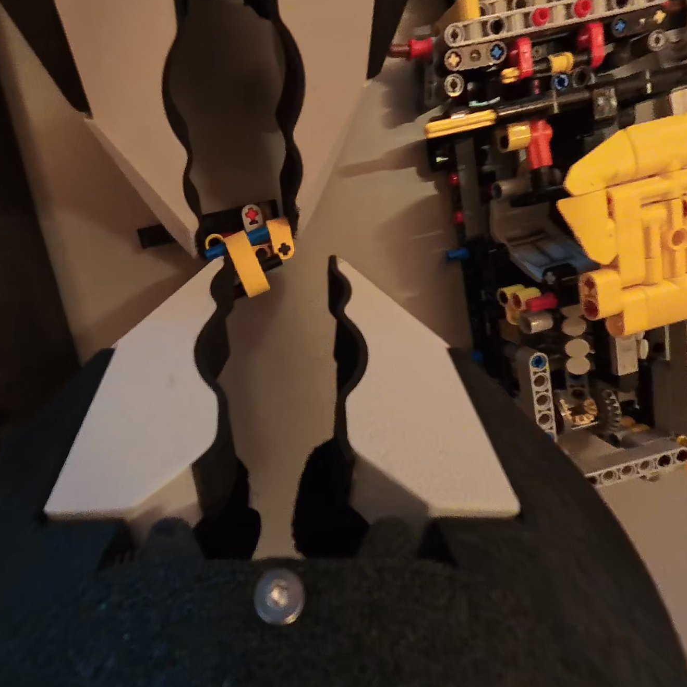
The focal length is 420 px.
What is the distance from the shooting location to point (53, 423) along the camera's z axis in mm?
71

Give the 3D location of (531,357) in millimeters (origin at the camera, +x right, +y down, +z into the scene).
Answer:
(67, 3, 167)

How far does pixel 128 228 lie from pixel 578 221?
0.156 m

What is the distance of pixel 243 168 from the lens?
16.0cm

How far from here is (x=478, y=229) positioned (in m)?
0.184

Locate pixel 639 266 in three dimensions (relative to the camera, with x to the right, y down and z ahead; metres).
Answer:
(0.088, -0.025, 0.139)

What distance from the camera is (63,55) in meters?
0.081

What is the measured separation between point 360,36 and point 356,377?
0.086 meters

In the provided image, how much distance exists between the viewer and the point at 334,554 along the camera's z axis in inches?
8.53

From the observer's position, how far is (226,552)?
20.1cm

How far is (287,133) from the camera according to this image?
0.115 m

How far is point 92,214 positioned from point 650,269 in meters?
0.193

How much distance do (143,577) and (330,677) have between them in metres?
0.024

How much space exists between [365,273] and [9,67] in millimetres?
158

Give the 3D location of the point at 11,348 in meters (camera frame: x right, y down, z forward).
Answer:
(-0.121, 0.001, 0.138)

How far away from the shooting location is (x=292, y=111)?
0.370 ft

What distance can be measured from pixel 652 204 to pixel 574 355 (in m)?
0.061

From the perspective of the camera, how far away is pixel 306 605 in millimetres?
52
